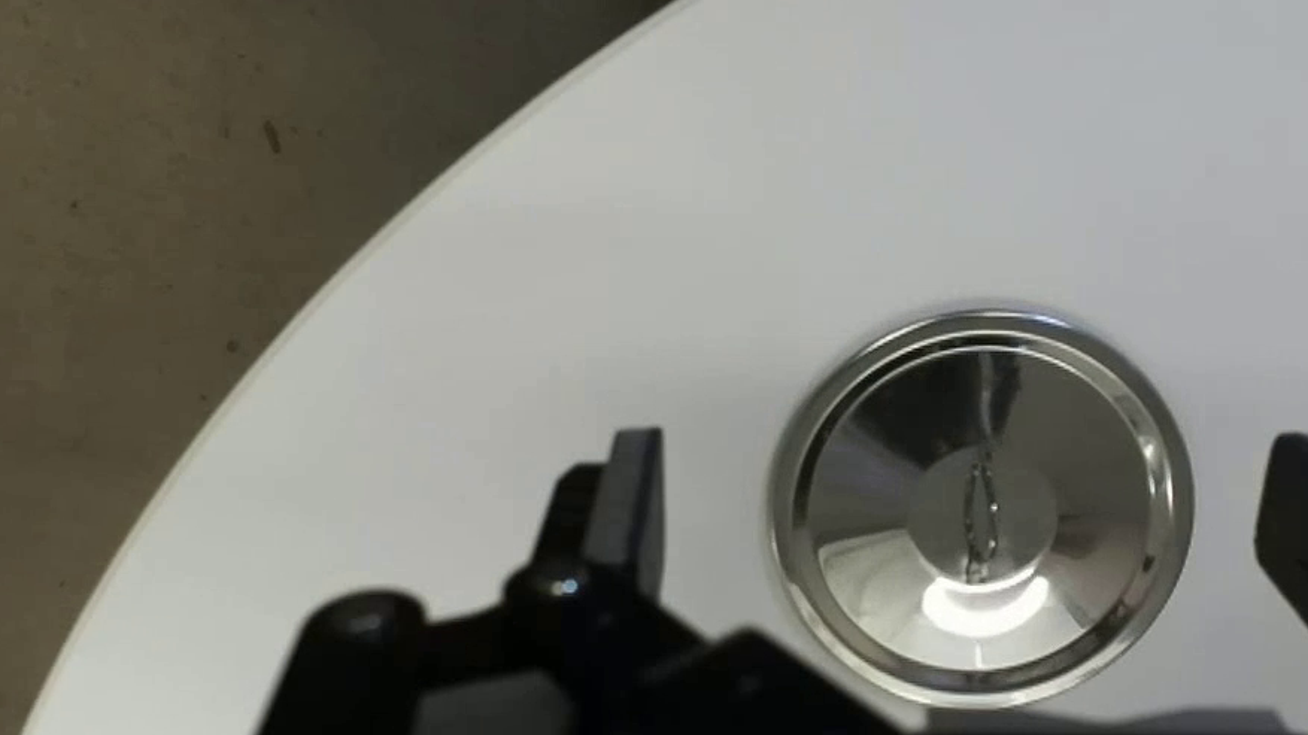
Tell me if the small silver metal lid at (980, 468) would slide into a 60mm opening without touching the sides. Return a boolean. False
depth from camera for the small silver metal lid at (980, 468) 10.6in.
